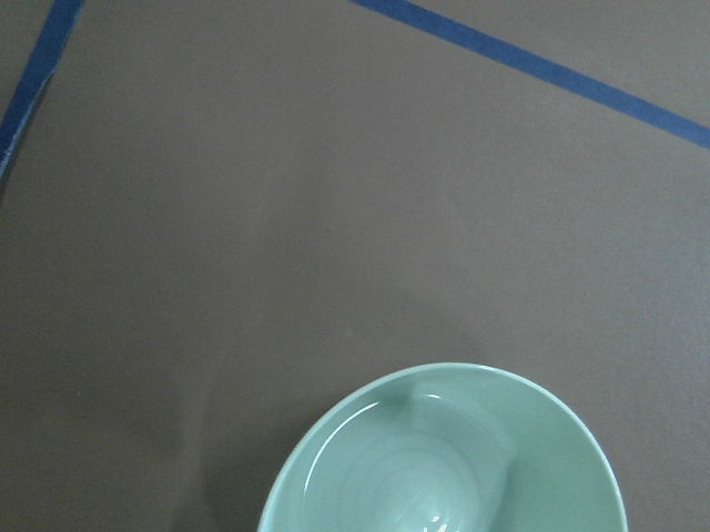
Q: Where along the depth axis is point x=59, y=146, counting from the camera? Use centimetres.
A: 19 centimetres
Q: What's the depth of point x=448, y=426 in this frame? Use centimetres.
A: 21 centimetres
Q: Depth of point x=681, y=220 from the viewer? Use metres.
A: 0.23 metres
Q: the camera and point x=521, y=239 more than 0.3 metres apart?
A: No
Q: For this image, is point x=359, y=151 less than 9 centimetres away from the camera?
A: No
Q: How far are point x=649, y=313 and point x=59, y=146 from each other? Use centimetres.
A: 25 centimetres
